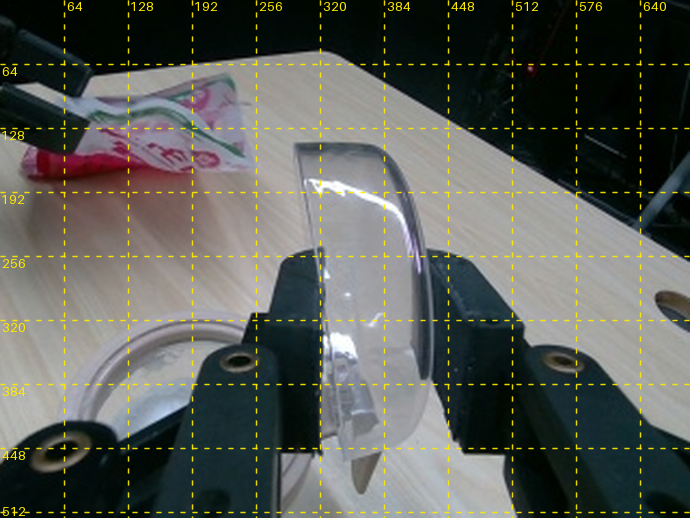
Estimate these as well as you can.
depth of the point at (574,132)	158cm
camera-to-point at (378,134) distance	52cm
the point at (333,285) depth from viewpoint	9cm
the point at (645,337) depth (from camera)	36cm
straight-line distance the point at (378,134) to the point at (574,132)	132cm
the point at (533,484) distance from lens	7cm
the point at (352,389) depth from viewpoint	8cm
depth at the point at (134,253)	31cm
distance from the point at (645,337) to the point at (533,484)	35cm
